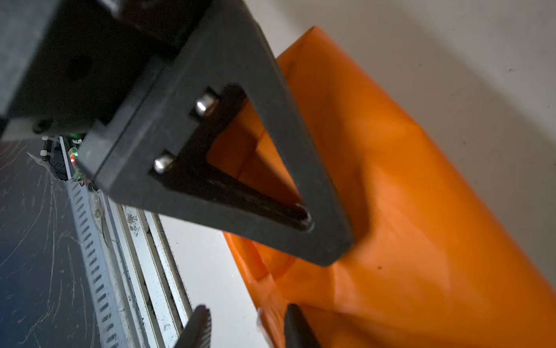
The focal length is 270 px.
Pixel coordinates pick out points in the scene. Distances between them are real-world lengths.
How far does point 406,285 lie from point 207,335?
0.06 m

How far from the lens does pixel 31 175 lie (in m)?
0.40

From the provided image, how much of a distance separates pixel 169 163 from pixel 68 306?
386 millimetres

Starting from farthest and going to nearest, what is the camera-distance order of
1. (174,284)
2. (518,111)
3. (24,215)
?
(24,215), (174,284), (518,111)

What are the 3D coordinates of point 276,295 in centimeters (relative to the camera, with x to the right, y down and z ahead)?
(-0.1, 4.2, 9.9)

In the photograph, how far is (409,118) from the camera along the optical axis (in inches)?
3.86

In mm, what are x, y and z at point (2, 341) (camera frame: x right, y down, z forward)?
(-428, 243, 367)

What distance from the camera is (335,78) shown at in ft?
0.35

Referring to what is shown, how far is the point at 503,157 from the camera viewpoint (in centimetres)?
19.7

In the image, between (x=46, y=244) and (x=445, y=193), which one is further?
(x=46, y=244)

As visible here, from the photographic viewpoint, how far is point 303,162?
8.1 cm

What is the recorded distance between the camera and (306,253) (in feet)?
0.30

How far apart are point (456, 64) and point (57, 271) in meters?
0.51

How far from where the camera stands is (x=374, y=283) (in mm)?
92

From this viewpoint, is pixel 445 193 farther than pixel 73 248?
No

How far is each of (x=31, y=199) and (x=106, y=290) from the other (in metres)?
0.24

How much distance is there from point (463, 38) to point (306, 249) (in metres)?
0.21

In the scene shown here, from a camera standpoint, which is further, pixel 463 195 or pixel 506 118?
pixel 506 118

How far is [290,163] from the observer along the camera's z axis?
0.266 ft

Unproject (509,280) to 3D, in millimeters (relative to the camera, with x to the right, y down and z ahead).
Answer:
(61, 27, 80)

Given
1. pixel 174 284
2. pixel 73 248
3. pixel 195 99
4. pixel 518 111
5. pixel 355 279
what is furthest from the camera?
pixel 73 248

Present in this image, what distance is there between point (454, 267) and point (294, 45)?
3.64 inches

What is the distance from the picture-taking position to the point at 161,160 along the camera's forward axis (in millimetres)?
75
